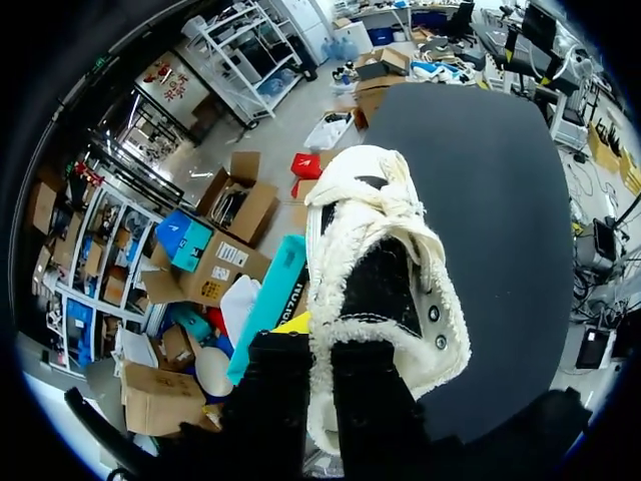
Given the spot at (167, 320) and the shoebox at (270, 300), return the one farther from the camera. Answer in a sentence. In this photo, of the spot at (167, 320) and the shoebox at (270, 300), the more distant one is the spot at (167, 320).
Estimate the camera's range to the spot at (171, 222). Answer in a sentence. In this image, the depth of the spot at (171, 222) is roughly 1101 mm.
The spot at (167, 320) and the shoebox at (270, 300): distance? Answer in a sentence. The actual distance between the spot at (167, 320) and the shoebox at (270, 300) is close to 2030 mm.
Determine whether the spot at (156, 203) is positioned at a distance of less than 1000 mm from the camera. no
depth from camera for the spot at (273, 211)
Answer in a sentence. From the lens, the spot at (273, 211) is about 1790 mm away.
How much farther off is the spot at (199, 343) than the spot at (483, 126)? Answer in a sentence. The front-to-back separation from the spot at (483, 126) back to the spot at (199, 343) is 682 mm.
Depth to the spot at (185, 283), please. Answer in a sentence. The distance from the camera to the spot at (185, 283) is 1123 mm.
